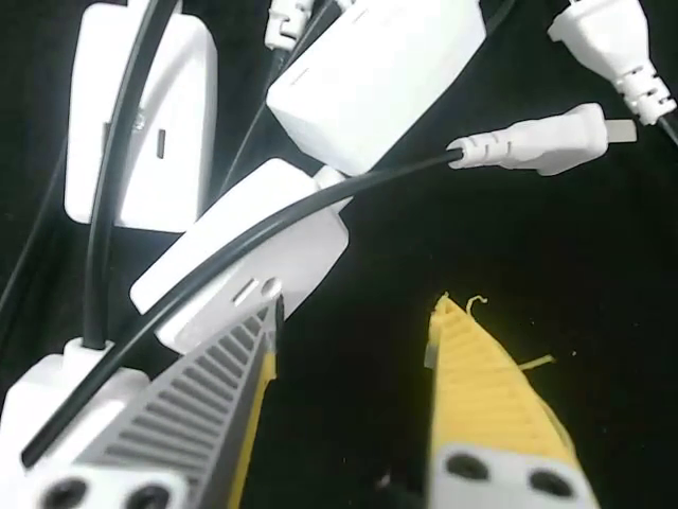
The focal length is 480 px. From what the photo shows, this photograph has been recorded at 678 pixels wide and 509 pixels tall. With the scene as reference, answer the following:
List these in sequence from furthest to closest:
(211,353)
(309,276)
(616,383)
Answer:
1. (616,383)
2. (309,276)
3. (211,353)

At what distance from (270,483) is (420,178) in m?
0.101

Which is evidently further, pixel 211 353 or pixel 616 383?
pixel 616 383

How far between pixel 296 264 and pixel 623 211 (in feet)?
0.334

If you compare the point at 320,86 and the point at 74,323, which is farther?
the point at 74,323

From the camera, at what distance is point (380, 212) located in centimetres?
14.2

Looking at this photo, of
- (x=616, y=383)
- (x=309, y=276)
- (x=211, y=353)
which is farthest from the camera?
(x=616, y=383)

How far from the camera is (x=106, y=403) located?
0.344 feet

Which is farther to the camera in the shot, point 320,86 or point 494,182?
point 494,182

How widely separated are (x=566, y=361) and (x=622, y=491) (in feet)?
0.159

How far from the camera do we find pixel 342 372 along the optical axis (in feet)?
0.473

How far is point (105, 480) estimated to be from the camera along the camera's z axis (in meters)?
0.070

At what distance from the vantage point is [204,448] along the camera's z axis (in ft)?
0.272

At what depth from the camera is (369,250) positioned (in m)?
0.142

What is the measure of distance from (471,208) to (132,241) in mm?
97

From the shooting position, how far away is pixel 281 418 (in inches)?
5.65

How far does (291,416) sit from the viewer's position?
14.4cm

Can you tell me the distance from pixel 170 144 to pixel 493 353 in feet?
0.278

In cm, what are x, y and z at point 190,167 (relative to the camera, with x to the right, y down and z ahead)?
(-3.0, -1.8, 10.7)

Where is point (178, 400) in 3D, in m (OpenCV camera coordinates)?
(-0.028, 0.029, 0.091)

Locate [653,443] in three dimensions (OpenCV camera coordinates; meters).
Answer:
(0.105, 0.063, 0.155)

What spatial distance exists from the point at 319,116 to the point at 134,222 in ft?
0.156

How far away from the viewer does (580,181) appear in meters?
0.146
